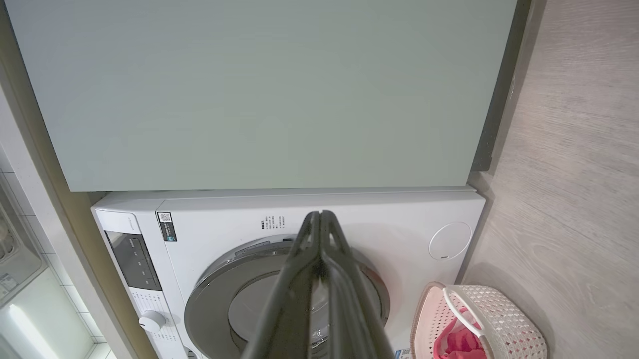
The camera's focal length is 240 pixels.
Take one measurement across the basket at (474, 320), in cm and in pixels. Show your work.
True span ≈ 26.3 cm
Edges: (414, 320), (529, 320)
Span in pixels = 529 − 414 = 115 px
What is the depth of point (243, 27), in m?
0.375
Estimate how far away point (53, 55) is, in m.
0.346
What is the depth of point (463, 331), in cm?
52.1
